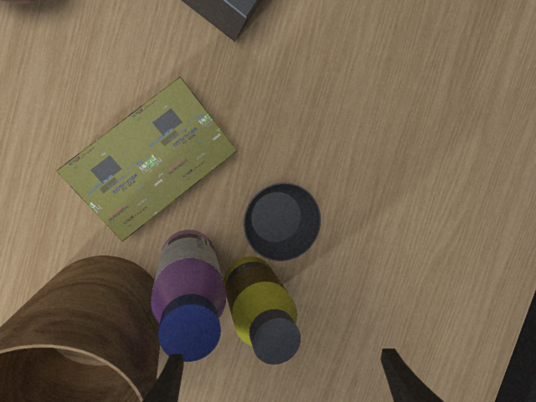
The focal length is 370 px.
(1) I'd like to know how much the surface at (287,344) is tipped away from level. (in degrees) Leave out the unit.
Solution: 0
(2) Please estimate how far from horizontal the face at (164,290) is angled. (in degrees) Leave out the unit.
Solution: 71
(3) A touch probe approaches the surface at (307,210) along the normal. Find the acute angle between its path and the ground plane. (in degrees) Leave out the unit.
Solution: 24
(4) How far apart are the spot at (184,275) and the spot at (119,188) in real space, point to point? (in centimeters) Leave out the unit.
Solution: 9.6
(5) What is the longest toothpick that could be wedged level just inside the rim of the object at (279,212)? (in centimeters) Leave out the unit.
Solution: 6.2
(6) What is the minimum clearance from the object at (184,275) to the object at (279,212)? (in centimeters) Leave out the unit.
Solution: 2.6
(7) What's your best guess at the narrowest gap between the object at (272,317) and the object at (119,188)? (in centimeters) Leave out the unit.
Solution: 7.5
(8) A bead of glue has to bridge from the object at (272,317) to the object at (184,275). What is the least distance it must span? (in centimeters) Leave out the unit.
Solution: 1.3
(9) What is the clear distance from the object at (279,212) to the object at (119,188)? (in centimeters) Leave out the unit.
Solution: 3.5
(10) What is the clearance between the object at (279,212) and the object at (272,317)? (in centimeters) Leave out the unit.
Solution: 0.7
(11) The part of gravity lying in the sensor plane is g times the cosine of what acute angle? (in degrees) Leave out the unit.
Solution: 75
